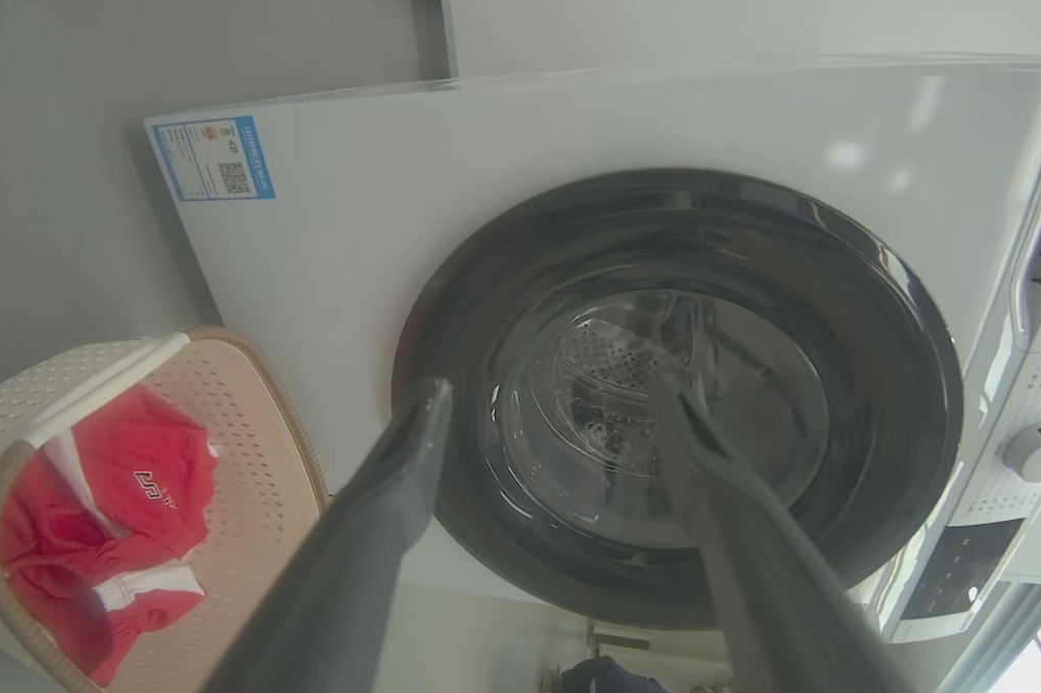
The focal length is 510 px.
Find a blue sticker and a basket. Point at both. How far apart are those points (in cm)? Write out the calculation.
Blue sticker: at (211, 149), depth ≈ 43.7 cm
Basket: at (198, 366), depth ≈ 44.6 cm
Difference across the image ≈ 19.3 cm
Depth difference = 44.6 - 43.7 = 0.9 cm
Straight-line distance = √(difference across the image² + depth difference²) = √(19.3² + 0.9²) = 19.3 cm
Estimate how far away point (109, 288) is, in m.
0.44
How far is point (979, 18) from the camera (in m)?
0.79
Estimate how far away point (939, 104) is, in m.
0.32
